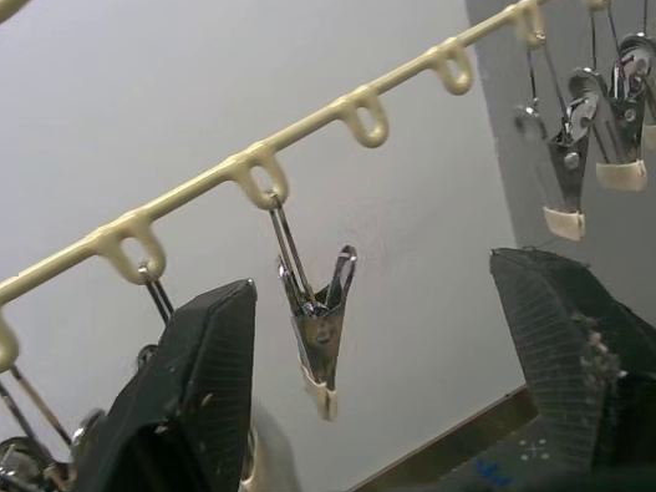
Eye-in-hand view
Between the spot at pixel (201, 181) and the spot at pixel (542, 303), the object deeper in the scene is the spot at pixel (201, 181).
Between the spot at pixel (651, 419) and the spot at pixel (532, 360), the nearer to the camera turns out to be the spot at pixel (651, 419).
The spot at pixel (239, 411) lies at roughly 84 mm from the camera.
The distance from the camera to the spot at pixel (249, 283) exceeds that to the spot at pixel (552, 269) by 21 mm.
Between the spot at pixel (542, 303) and the spot at pixel (201, 181), the distance is 111 mm.
